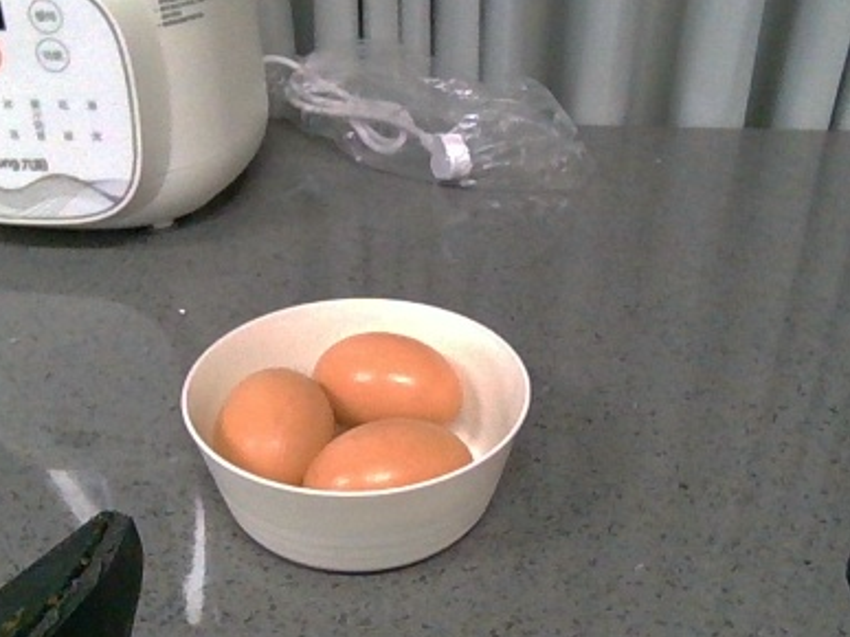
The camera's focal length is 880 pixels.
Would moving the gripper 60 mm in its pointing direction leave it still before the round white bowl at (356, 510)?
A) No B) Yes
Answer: B
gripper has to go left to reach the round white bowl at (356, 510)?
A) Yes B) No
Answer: A
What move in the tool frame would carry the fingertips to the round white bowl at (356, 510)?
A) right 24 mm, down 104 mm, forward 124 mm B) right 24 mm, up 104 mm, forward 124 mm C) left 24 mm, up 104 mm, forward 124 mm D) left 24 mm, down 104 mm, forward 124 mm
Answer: D
